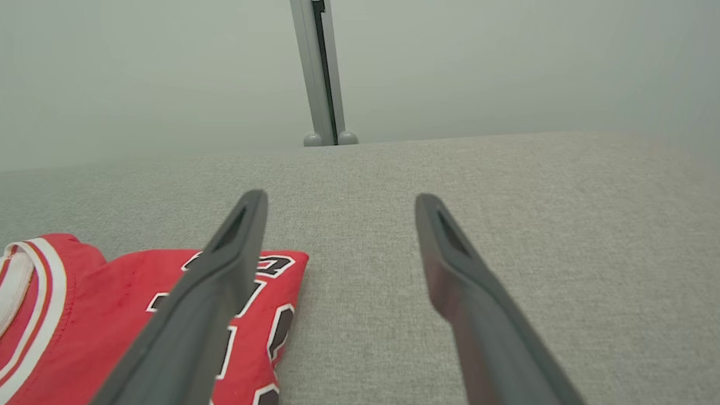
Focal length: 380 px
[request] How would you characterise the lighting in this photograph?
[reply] Soft and even
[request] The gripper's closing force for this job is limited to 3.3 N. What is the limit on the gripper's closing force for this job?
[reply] 3.3 N
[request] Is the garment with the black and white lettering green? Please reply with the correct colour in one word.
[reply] Red
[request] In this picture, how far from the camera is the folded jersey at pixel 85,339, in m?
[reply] approximately 0.220 meters
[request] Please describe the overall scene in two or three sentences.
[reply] Two dark grey gripper fingers extend over a flat surface covered in grey, fabric-like material. A red garment with white trim and black lettering outlined in white lies at the lower left. Behind the surface is a plain pale backdrop with an upright metallic frame piece near the top.
